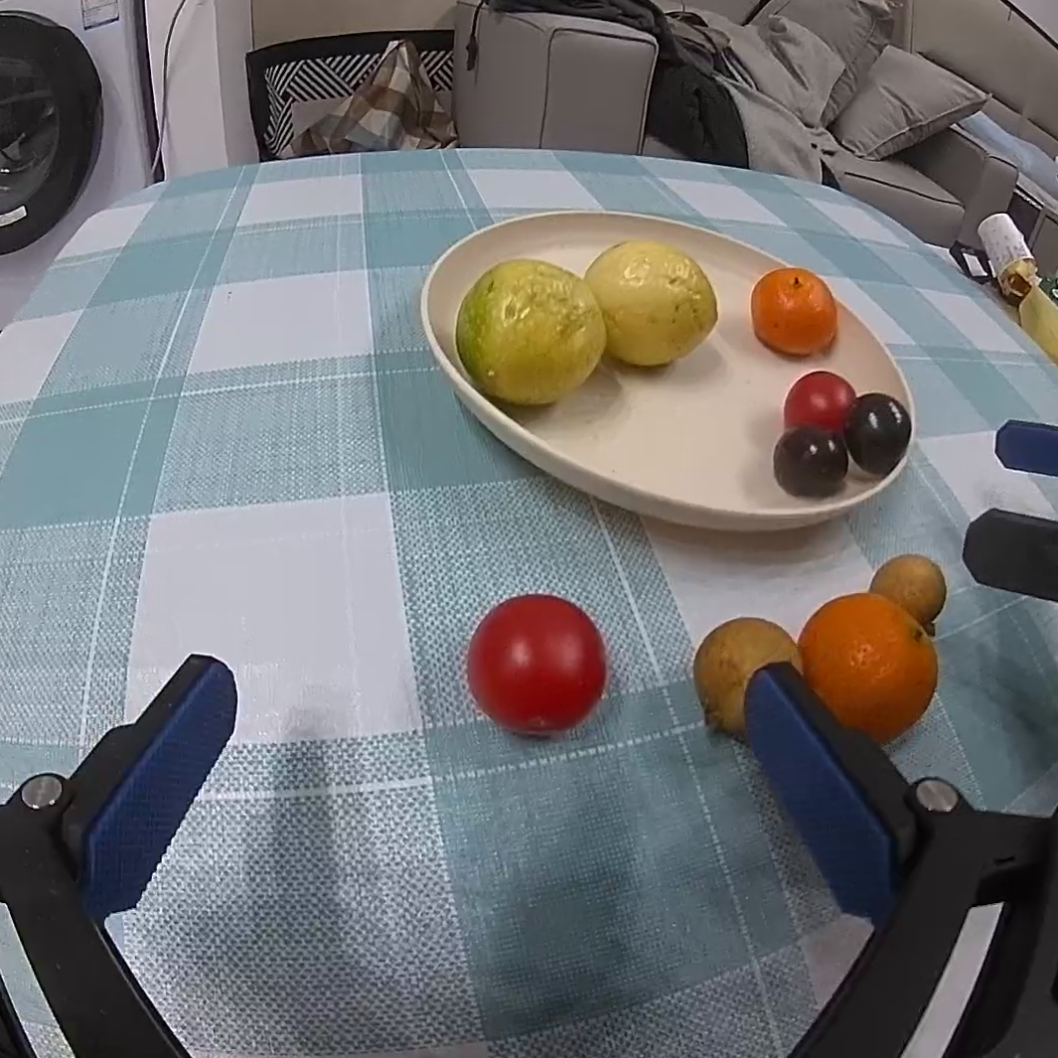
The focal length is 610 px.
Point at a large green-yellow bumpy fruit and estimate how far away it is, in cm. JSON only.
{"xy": [530, 330], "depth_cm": 17.3}
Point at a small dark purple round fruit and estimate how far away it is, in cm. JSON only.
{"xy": [812, 460], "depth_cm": 17.4}
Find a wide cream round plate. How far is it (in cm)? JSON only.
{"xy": [674, 442], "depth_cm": 20.2}
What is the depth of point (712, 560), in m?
0.173
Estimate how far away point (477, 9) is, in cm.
96.1
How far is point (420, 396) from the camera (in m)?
0.214
